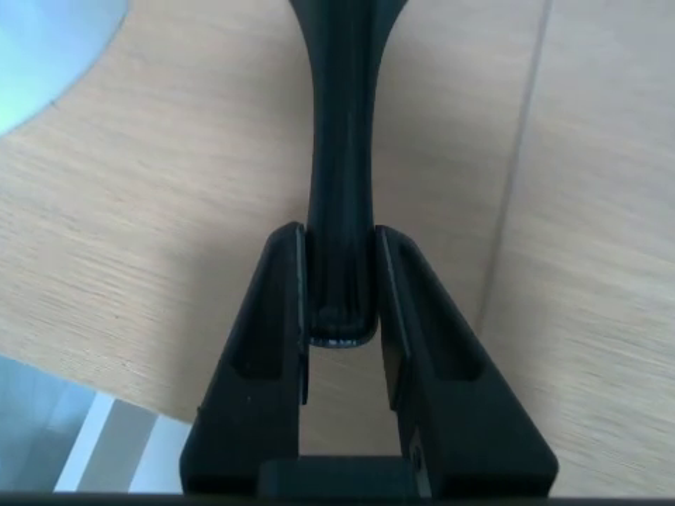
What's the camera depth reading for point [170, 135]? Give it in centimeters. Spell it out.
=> Sixteen centimetres.
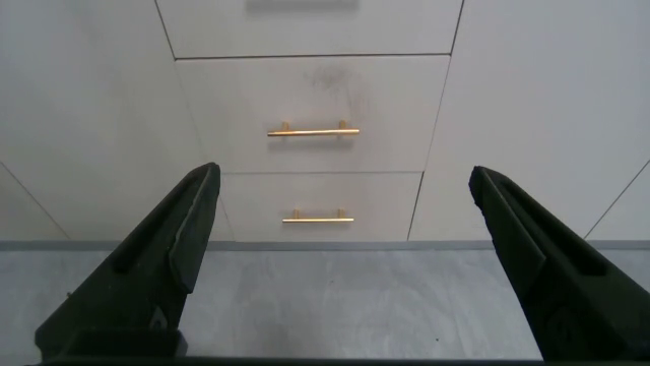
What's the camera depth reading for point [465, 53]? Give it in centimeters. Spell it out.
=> Forty-eight centimetres.
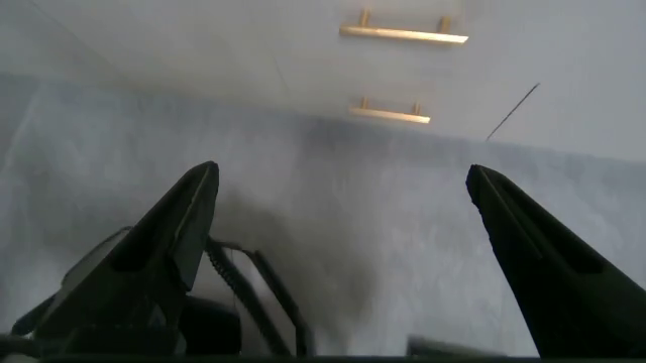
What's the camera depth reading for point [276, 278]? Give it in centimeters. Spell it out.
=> Seventy-six centimetres.
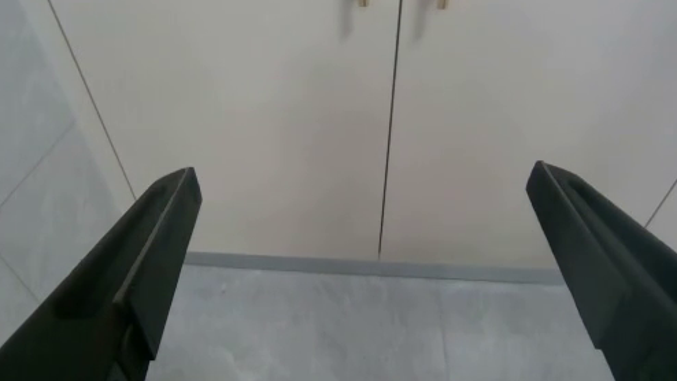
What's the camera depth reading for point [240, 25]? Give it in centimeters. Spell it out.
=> Forty-eight centimetres.
